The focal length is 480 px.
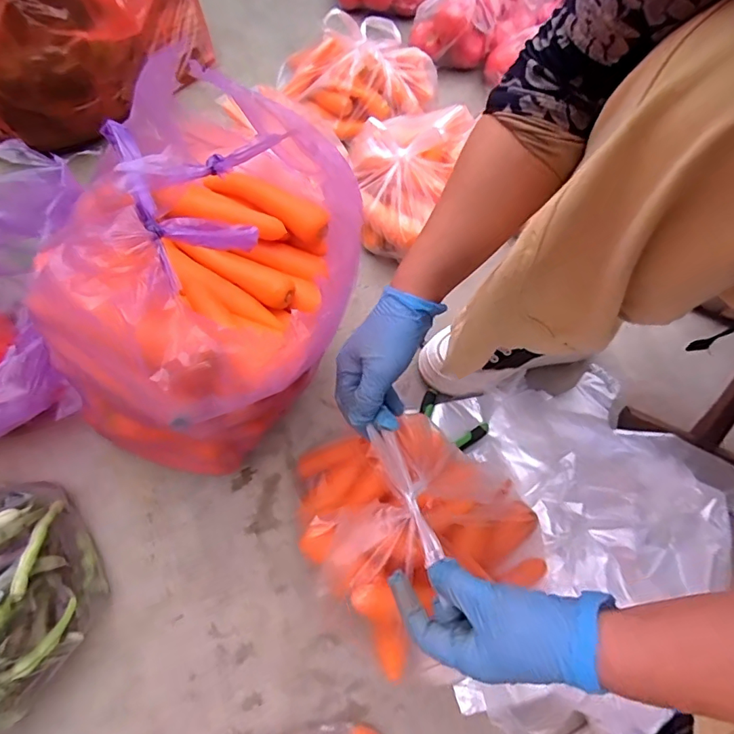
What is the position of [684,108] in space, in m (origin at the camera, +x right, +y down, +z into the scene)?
(0.155, -0.129, 0.236)

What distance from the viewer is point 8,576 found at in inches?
16.84

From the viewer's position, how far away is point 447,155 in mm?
655

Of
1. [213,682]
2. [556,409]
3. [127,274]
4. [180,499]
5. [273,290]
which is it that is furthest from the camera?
[556,409]

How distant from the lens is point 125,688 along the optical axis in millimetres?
486

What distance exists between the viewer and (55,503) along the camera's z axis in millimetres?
486

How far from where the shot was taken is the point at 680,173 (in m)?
0.25

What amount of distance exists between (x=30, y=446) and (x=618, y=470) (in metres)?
0.69

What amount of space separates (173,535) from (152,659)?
0.364 feet

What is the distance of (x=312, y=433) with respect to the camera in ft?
1.98

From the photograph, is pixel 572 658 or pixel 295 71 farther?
pixel 295 71

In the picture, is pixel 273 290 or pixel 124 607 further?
pixel 124 607

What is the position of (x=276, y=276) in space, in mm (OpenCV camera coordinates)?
(-86, -87, 437)

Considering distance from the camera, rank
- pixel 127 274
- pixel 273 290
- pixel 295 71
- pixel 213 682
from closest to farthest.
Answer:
1. pixel 127 274
2. pixel 273 290
3. pixel 213 682
4. pixel 295 71

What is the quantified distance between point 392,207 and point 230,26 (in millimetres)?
568

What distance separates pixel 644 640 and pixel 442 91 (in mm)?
833

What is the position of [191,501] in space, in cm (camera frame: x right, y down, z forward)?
(-20.2, 14.8, 55.6)

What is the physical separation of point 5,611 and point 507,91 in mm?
576

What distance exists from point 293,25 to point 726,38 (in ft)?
2.97

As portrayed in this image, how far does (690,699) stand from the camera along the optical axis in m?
0.29

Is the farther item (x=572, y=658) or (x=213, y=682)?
(x=213, y=682)

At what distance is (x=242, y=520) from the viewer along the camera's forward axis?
0.56 m

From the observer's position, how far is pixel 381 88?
0.72 metres
